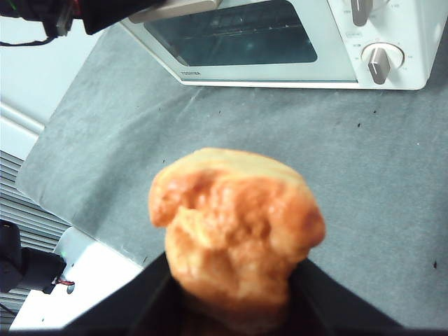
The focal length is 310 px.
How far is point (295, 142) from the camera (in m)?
0.40
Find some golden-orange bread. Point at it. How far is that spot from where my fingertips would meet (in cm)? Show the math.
Where the fingertips would meet: at (232, 242), depth ~ 12.3 cm
Golden-orange bread: at (239, 213), depth ~ 7.8 cm
Forward = object depth - fingertip depth = 7.8 - 12.3 = -4.5 cm
Right of the fingertips ~ 0.1 cm
Down from the fingertips ~ -1.8 cm
Distance = sqrt(forward**2 + right**2 + down**2) = sqrt((-4.5)**2 + 0.1**2 + (-1.8)**2) = 4.8 cm
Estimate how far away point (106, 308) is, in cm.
7.4
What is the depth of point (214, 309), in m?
0.08
